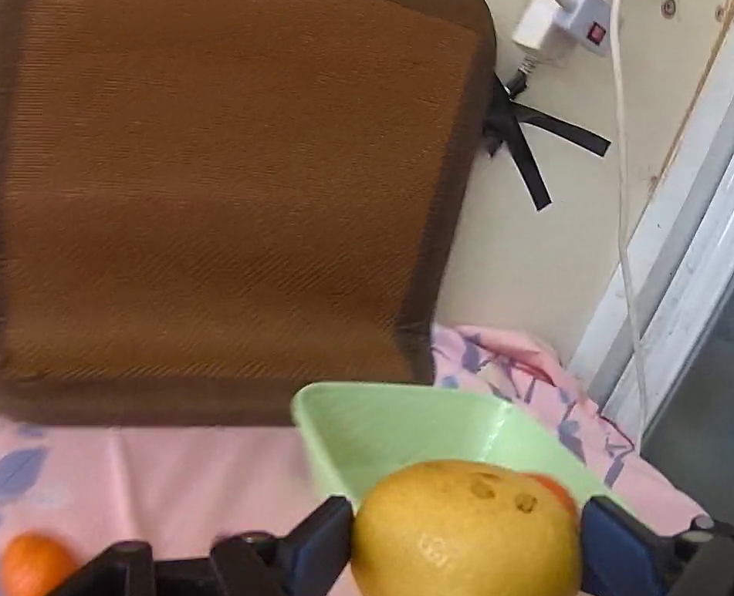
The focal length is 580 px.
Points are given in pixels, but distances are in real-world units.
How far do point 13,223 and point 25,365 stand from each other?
0.09 metres

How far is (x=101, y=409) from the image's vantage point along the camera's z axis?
0.33 m

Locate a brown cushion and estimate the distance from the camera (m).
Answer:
(223,161), 0.378 m

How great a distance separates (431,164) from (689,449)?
0.41 metres

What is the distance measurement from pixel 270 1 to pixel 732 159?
51.2 centimetres

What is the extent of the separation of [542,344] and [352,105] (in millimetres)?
332

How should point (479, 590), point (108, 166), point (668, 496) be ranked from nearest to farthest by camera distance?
point (479, 590), point (108, 166), point (668, 496)

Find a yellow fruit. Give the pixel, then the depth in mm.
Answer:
(466, 557), 109 mm

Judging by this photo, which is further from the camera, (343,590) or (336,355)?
(336,355)

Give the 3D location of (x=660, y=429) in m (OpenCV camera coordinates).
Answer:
(0.325, 0.143, 0.570)

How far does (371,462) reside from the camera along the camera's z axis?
360mm

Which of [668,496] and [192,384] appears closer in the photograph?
[192,384]

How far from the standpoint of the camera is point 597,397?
0.64 metres

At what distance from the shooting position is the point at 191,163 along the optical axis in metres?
0.37

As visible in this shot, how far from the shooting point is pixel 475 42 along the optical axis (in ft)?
1.34

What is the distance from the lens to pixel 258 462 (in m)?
0.33

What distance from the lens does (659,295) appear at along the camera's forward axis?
601 millimetres

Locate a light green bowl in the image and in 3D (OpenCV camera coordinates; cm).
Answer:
(400, 438), at (2.1, 9.2, 36.9)

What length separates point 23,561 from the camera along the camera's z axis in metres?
0.18

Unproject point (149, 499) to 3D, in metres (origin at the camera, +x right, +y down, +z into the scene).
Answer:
(-0.117, 0.099, 0.272)

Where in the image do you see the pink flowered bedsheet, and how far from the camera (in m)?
(153, 500), 0.273 m
